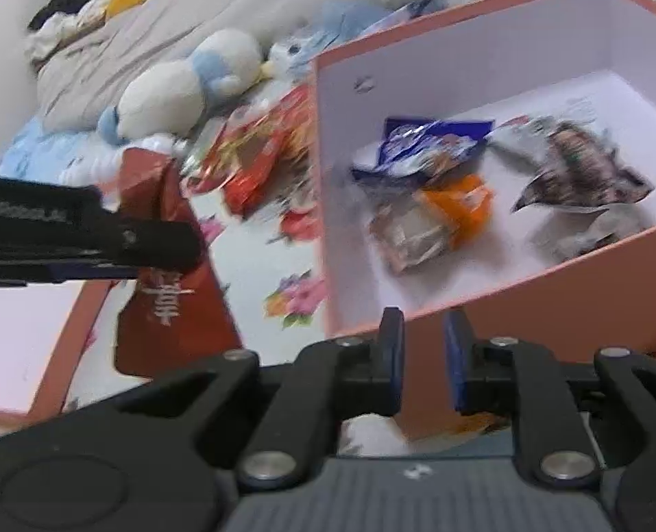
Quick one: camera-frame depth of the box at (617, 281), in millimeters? ~198 millimeters
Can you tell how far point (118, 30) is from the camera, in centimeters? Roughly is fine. ~114 centimeters
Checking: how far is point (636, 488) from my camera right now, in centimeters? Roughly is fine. ~5 centimeters
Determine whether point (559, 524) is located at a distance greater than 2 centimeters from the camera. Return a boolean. true
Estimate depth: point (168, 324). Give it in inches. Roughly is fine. ~8 inches
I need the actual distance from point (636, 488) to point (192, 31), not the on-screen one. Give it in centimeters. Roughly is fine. ~92 centimeters
